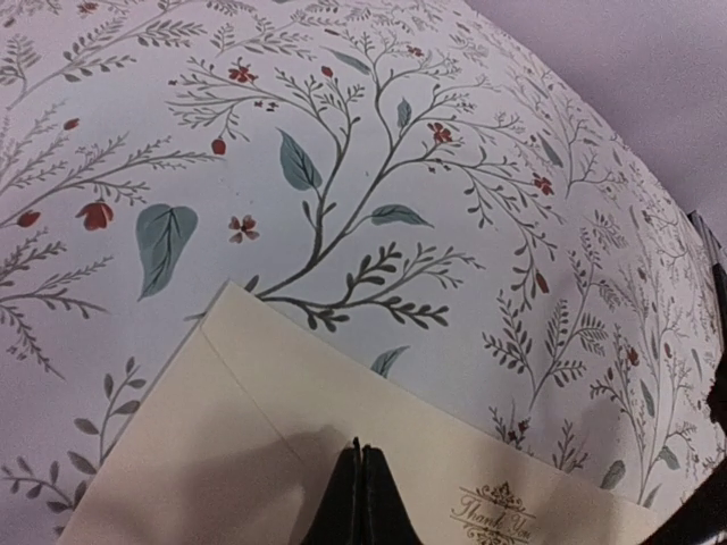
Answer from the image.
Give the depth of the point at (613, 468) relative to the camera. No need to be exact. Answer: Approx. 134 millimeters
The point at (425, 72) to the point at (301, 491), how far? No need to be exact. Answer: Approx. 238 millimeters
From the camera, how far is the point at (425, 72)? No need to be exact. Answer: Approx. 228 millimeters
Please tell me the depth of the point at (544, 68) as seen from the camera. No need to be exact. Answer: Approx. 365 millimeters
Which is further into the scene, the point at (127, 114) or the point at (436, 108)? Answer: The point at (436, 108)
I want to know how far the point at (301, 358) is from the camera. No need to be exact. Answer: Approx. 108 millimeters
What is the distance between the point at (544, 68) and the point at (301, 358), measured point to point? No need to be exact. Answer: Approx. 424 millimeters
